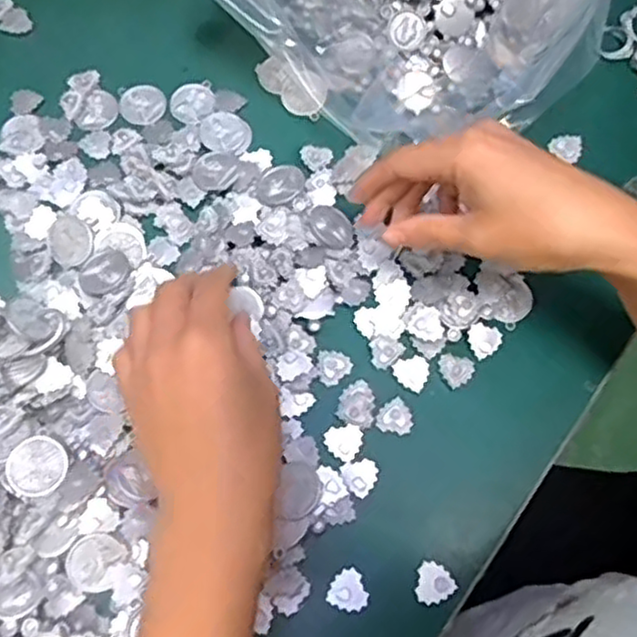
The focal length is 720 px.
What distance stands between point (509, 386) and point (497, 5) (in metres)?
0.242

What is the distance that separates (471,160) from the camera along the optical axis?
12.84 inches

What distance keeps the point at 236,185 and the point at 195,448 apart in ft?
0.650

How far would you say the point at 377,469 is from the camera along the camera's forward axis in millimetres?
392

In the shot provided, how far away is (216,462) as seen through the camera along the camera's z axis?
293 mm

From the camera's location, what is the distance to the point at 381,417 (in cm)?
40.2

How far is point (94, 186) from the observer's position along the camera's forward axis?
44.0 centimetres

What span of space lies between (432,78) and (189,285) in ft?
0.734

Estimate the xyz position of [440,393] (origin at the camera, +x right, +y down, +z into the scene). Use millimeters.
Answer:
(69, 42, 409)

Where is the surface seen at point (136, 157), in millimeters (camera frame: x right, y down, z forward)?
(-113, -99, 446)

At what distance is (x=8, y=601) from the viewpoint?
1.169 feet

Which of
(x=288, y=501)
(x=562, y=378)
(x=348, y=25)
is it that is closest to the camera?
(x=288, y=501)

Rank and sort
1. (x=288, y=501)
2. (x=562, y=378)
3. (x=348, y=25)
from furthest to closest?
(x=348, y=25) → (x=562, y=378) → (x=288, y=501)

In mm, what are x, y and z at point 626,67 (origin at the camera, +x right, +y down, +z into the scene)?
(204, -166, 480)

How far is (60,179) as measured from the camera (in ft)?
1.451

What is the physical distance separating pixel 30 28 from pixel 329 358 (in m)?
0.302

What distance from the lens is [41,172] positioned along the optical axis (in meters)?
0.443

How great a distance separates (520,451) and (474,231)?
0.136 m

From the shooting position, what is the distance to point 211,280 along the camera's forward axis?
344mm

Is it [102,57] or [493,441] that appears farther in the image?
[102,57]

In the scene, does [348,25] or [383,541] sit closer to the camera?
[383,541]

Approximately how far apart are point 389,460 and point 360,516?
3.3 cm

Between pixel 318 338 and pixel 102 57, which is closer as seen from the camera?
pixel 318 338
